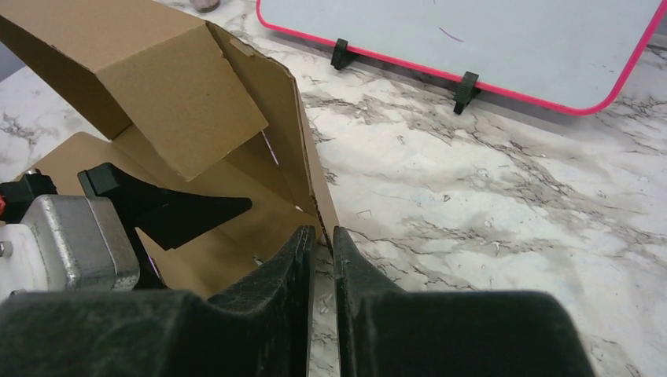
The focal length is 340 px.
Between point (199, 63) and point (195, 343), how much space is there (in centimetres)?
15.8

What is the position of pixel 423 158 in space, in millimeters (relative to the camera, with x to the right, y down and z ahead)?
(86, -32, 335)

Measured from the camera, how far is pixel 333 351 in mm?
255

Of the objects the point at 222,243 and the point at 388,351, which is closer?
the point at 388,351

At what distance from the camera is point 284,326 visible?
7.3 cm

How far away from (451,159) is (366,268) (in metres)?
0.26

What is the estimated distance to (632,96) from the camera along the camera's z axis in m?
0.34

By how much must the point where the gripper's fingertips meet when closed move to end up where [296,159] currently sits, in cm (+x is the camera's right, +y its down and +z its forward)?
(-1.9, -3.8, 6.1)

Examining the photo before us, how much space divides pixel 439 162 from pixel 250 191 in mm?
187

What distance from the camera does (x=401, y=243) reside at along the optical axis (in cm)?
29.3

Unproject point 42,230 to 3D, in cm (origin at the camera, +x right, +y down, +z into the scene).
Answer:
(-10.2, 1.4, 11.8)

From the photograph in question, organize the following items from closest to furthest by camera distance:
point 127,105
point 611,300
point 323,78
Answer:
1. point 127,105
2. point 611,300
3. point 323,78

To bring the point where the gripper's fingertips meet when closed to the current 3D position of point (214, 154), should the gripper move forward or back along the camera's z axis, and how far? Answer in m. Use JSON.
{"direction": "forward", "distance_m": 0.022}

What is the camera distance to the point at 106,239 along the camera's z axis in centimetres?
13.5

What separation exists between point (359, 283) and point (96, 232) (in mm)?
111

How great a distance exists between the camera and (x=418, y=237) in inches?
11.56

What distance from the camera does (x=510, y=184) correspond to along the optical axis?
12.14 inches

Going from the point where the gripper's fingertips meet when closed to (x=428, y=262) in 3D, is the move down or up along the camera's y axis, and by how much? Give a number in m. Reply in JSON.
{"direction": "down", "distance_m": 0.041}

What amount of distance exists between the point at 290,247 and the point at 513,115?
0.32 meters

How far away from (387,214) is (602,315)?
0.17 meters

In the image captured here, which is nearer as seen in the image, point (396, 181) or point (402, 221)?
point (402, 221)

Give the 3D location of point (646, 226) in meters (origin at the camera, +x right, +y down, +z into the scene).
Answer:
(0.250, 0.029, 0.272)

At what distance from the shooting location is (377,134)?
0.36 meters

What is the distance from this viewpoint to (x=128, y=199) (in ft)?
0.65

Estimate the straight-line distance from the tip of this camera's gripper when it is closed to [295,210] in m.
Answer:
0.17

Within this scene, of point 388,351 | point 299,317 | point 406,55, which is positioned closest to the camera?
point 388,351

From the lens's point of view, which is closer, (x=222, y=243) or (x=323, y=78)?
(x=222, y=243)
